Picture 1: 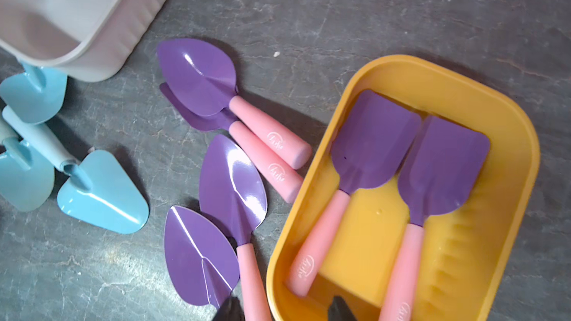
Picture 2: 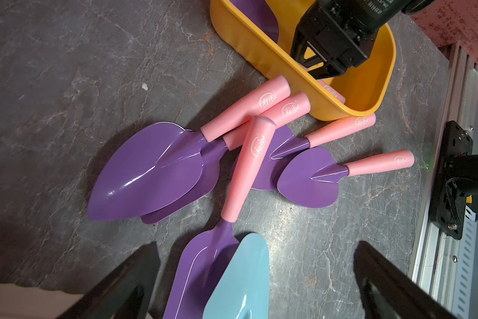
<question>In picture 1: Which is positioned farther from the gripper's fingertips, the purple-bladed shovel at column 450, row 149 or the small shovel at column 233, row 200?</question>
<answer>The purple-bladed shovel</answer>
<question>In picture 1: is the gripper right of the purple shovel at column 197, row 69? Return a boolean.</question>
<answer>True</answer>
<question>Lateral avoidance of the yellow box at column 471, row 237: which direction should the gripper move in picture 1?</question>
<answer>Left</answer>
